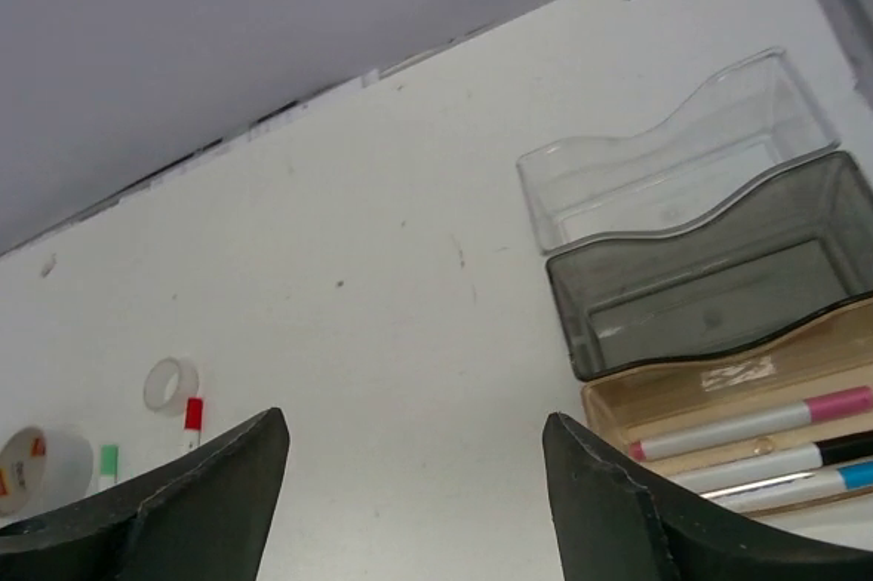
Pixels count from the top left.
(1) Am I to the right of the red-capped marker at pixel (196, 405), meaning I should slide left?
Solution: yes
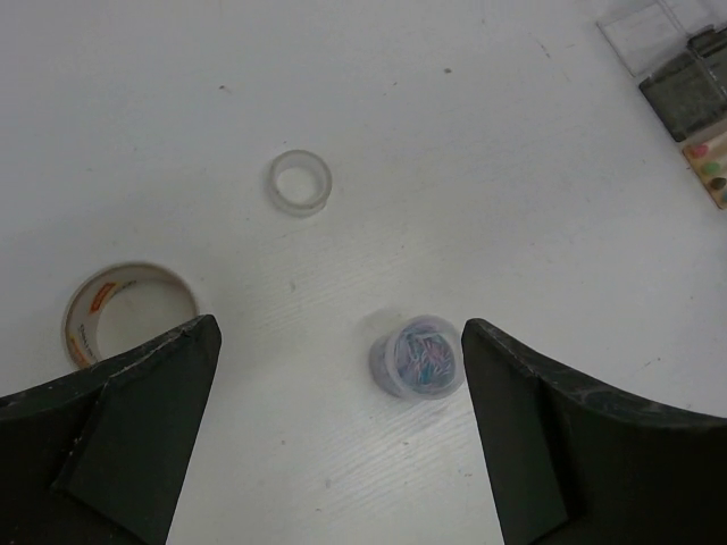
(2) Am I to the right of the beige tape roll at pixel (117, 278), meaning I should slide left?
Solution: yes
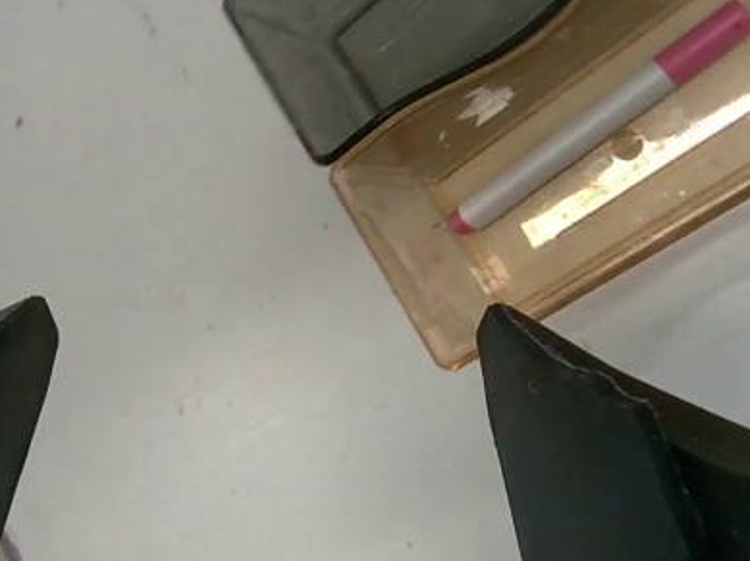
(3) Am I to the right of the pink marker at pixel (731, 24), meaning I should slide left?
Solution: no
